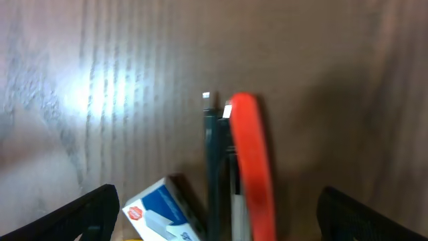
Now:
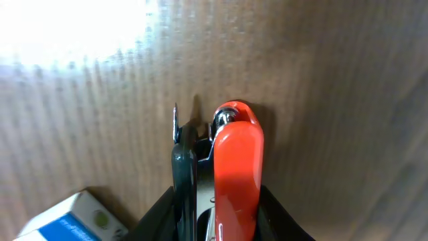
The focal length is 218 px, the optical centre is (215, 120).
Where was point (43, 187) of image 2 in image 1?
[140, 175]
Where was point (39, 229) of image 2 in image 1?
[141, 198]
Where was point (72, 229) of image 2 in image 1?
[164, 198]
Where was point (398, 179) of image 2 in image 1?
[381, 164]
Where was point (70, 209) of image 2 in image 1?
[163, 183]
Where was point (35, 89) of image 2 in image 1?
[152, 107]
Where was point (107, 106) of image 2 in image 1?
[192, 116]
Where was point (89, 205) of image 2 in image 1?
[172, 185]
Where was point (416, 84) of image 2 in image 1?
[372, 98]
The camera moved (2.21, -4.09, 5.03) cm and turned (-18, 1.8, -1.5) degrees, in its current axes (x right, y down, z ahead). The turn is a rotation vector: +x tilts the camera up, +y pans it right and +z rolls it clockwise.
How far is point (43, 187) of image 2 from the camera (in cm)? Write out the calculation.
Match in image 1: (140, 175)
Lens distortion: small
Corrected for the turn = (140, 175) rotated by (18, -1.8, 1.5) degrees = (134, 104)
Parallax in x = 134 - 43 = 91 px
Pixels from centre = 134 - 215 = -81 px
Depth = (focal length * move right - pixels from centre * move ahead) / parallax = (218 * 2.21 - (-81) * 5.03) / 91 = (481.78 - (-407.43)) / 91 = 889.21 / 91 = 9.8 cm
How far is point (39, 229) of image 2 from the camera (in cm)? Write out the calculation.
Match in image 1: (141, 198)
Lens distortion: small
Corrected for the turn = (141, 198) rotated by (18, -1.8, 1.5) degrees = (137, 125)
Parallax in y = 125 - 229 = -104 px
Pixels from centre = 125 - 120 = 5 px
Depth = (focal length * move down - pixels from centre * move ahead) / parallax = (218 * (-4.09) - 5 * 5.03) / (-104) = (-891.62 - 25.15) / (-104) = -916.77 / (-104) = 8.8 cm
